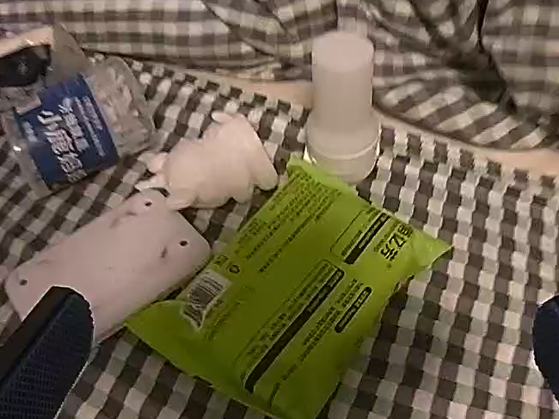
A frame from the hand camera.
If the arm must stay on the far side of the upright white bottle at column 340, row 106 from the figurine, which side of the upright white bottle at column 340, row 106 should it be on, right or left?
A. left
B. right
B.
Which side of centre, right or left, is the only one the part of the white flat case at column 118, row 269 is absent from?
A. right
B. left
A.
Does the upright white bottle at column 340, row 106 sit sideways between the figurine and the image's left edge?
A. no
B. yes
A.
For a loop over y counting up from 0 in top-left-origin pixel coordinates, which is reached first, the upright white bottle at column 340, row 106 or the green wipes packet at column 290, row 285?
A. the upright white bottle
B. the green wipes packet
A.
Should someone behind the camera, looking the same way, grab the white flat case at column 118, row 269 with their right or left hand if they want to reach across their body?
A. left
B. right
B.
